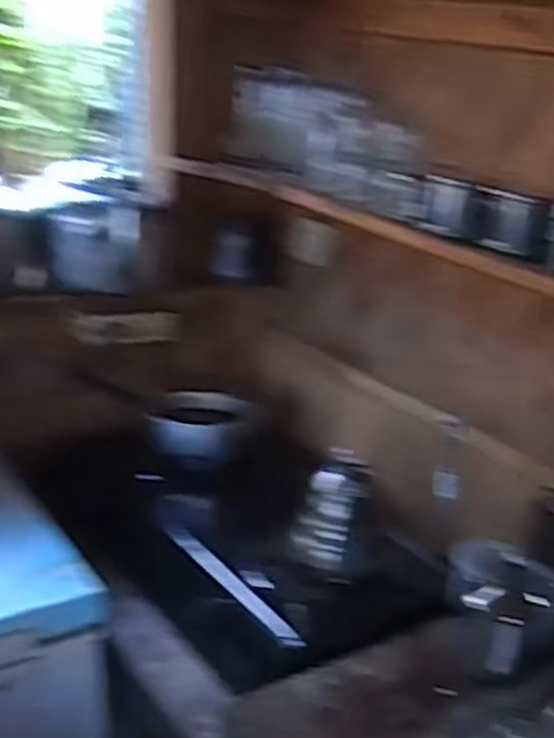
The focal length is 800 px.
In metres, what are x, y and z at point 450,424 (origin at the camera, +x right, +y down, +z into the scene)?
(0.264, 0.087, 1.186)

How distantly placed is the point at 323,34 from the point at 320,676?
41.97 inches

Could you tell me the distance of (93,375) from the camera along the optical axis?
1.60 m

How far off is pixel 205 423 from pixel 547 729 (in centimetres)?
84.6

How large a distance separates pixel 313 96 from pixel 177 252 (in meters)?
0.37

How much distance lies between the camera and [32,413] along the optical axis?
159.9 cm

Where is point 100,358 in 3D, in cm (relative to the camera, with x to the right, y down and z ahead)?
(-32.1, -0.6, 159.1)

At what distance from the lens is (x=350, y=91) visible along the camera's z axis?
1413mm

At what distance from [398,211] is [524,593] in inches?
22.20

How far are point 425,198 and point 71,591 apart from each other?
716mm

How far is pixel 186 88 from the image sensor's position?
155.0 cm

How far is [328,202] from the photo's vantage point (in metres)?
1.36

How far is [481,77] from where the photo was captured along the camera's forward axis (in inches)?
49.62

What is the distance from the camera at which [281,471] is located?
5.783 ft

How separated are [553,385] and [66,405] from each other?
0.92 metres

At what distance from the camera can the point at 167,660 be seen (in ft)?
3.58

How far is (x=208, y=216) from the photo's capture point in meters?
1.59

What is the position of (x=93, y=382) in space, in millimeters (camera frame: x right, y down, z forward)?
(-339, 38, 1607)
